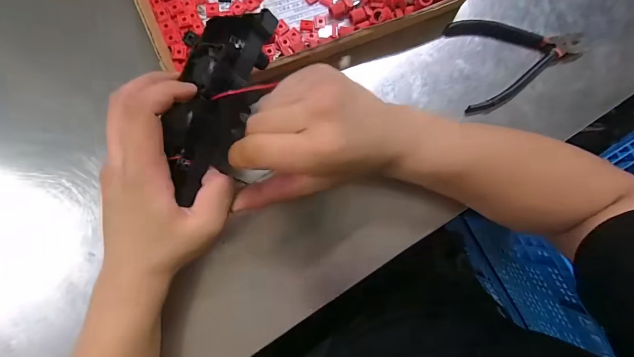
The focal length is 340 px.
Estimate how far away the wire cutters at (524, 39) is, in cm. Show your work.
Edges: (442, 35), (583, 35)
Physical span ≈ 15.0 cm
Span in pixels = 583 - 442 = 141 px
Distance = focal length × physical span / span in pixels = 340 × 15.0 / 141 = 36.2 cm
